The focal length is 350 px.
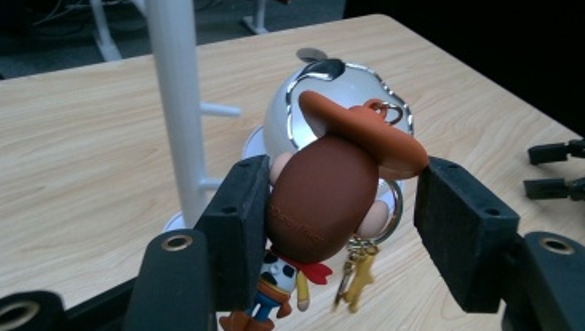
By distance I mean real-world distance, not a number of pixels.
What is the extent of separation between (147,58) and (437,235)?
47.6 cm

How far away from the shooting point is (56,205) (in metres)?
0.304

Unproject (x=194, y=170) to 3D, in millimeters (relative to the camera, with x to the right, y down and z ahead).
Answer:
(-61, 3, 221)

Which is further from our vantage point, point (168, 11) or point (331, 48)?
point (331, 48)

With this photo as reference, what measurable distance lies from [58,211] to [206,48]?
0.301m

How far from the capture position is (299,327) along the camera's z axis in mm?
260

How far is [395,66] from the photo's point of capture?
54.8 cm

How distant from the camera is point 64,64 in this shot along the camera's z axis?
1.529 meters

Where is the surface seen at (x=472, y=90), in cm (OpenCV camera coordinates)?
(28.5, -11.9, 53.3)

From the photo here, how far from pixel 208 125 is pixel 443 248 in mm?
349

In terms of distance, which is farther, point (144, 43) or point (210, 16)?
point (210, 16)

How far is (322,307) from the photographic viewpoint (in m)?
0.272

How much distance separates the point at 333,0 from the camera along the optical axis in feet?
7.873

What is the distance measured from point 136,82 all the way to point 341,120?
1.366ft

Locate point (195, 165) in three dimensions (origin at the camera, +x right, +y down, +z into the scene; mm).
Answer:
(-60, 0, 219)

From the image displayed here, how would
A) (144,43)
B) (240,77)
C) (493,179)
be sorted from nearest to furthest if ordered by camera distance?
(493,179), (240,77), (144,43)

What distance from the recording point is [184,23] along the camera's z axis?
0.519 feet

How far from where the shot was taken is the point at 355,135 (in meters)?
0.081

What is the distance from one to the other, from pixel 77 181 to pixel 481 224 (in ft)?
1.139

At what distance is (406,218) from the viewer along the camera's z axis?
13.46 inches

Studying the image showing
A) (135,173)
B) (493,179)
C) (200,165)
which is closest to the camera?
(200,165)

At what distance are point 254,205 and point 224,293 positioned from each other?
0.019 metres

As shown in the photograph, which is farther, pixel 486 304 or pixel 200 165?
pixel 200 165
